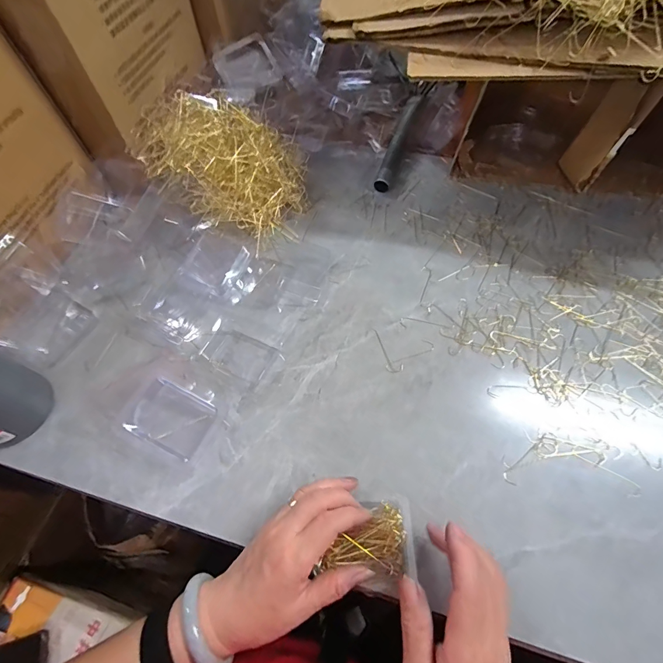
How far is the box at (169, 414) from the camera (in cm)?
37.6
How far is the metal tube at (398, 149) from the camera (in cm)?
58.7
